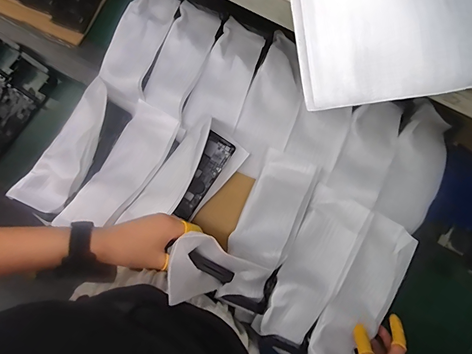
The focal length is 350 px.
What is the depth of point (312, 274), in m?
0.517
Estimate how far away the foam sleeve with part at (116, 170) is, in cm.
57.2
